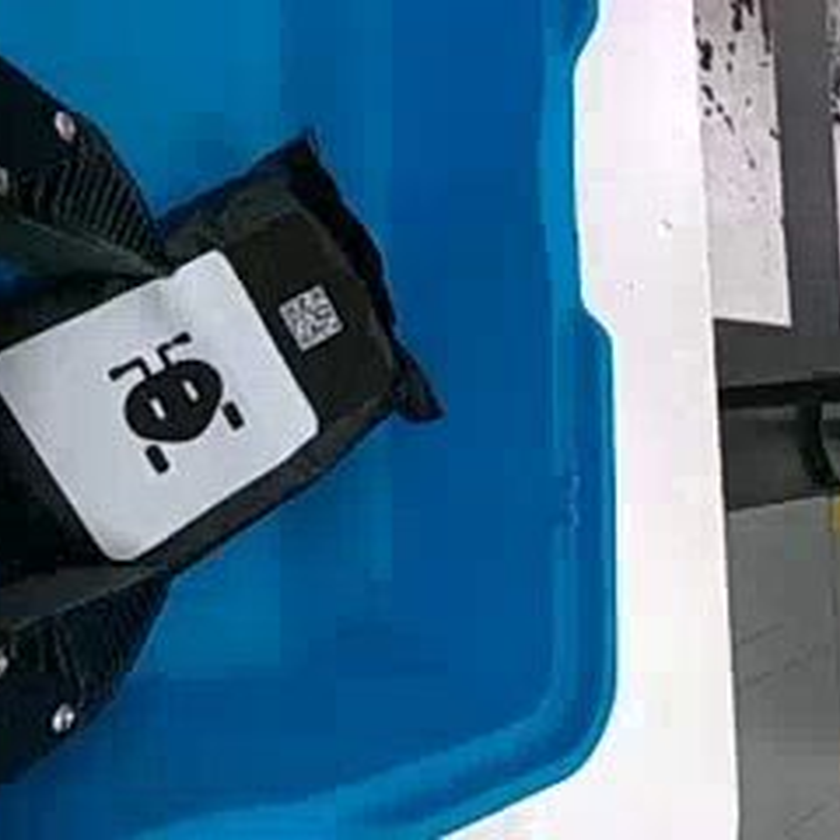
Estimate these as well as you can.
The black-on-white face label is the target; the vertical direction the black packet needs to travel in the image is down.
Answer: to be horizontally centred in the photo, the black-on-white face label moves right.
In order to be centred horizontally, the black packet would have to be shifted to the right.
